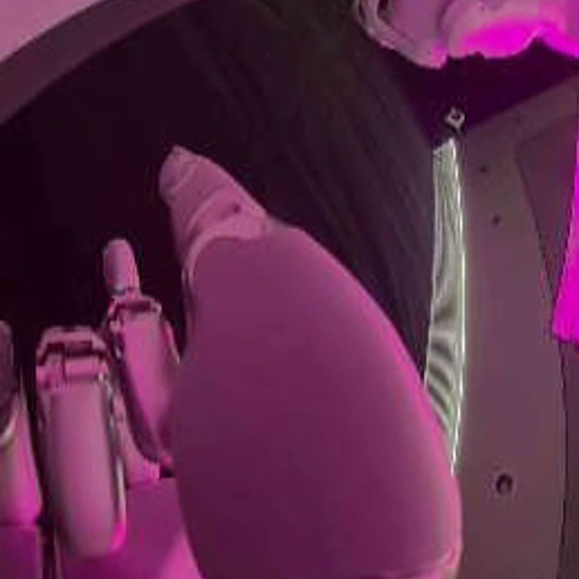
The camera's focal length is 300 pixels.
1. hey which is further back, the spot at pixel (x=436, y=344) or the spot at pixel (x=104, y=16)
spot at pixel (x=436, y=344)
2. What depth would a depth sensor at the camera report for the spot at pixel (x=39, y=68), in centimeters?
20.8
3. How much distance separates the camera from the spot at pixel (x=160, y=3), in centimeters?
34.7
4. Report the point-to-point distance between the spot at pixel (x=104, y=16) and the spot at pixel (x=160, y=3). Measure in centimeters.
13.2
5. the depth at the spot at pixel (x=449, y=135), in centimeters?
259.6
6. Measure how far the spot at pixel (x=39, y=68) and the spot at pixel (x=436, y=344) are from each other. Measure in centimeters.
193.0
